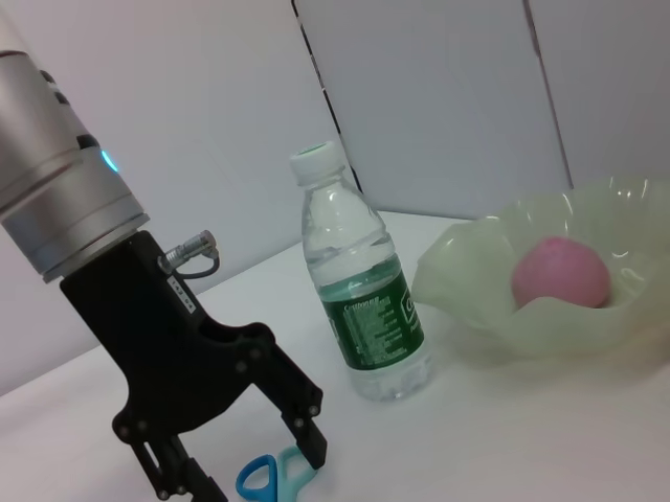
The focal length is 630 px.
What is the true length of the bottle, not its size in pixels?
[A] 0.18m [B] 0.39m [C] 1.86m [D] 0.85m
A
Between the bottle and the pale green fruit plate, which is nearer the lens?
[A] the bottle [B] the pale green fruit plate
A
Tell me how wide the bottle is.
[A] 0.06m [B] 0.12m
A
